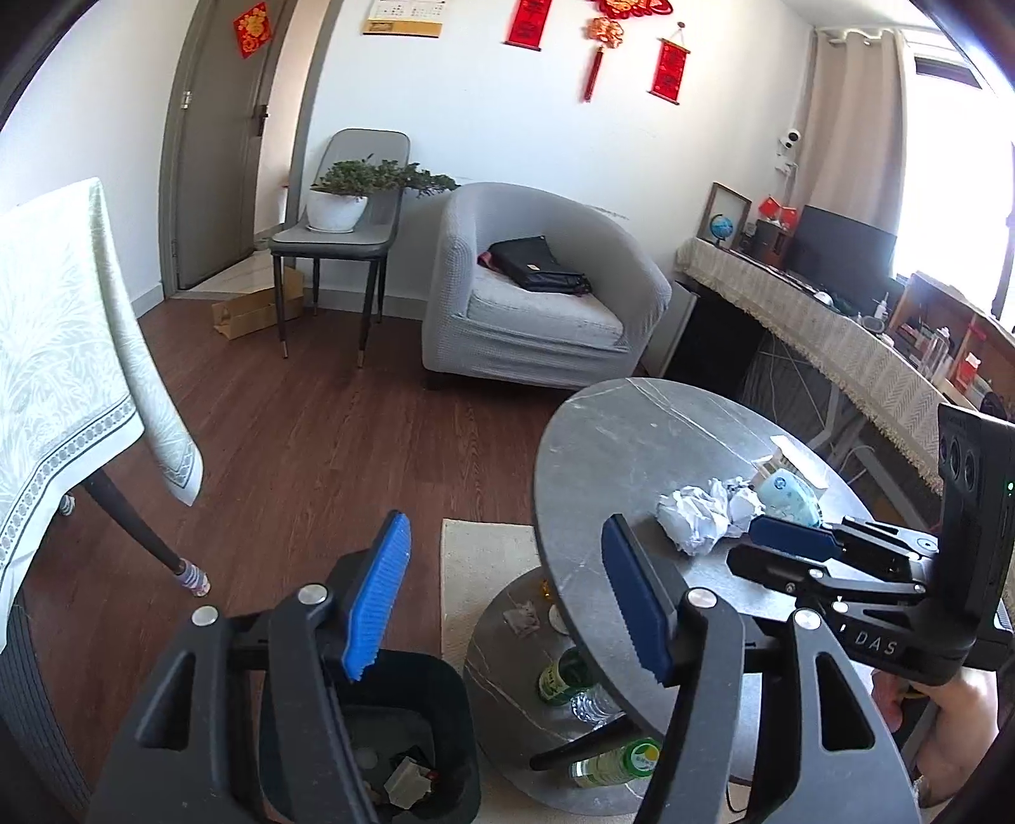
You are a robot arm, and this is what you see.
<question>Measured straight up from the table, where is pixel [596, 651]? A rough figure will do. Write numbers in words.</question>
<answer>zero millimetres</answer>
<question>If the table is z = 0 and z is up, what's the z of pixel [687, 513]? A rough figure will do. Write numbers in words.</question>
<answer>thirty-one millimetres</answer>
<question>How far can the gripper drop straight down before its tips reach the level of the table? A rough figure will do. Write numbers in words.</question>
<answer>eighty-eight millimetres</answer>
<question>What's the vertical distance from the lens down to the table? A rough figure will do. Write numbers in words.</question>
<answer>one hundred ninety millimetres</answer>
